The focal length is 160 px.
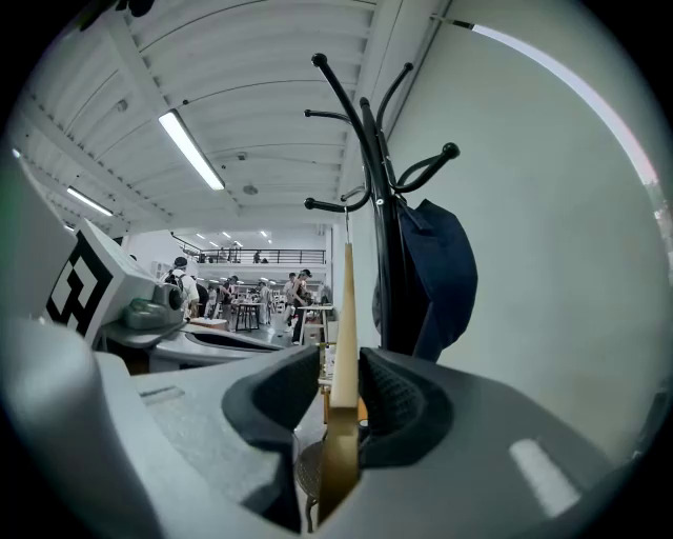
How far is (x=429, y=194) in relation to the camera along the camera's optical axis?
0.750 m

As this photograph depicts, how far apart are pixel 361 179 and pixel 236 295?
3838 mm

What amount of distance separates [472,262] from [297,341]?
3.447 meters

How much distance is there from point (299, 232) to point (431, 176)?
3.655 meters

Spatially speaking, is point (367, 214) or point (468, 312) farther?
point (367, 214)

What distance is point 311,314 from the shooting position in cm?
312.5

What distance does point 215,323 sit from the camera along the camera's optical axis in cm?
219.3

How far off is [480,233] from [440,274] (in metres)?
0.545

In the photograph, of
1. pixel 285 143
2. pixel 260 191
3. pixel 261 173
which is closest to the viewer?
pixel 285 143

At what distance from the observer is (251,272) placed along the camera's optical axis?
366.0 cm

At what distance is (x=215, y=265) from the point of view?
3.601 meters

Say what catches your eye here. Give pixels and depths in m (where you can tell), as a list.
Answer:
- coat stand (379,210): 0.232 m
- clothes hanger (343,316)

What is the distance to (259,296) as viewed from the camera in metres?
3.666

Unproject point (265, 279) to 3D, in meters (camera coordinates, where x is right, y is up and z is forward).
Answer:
(-1.782, -0.252, 3.729)

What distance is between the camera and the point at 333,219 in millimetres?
2931

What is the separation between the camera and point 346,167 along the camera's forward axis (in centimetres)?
174.2

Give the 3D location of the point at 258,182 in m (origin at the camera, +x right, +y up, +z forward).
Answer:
(-1.233, 1.347, 2.142)

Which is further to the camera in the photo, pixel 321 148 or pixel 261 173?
pixel 261 173
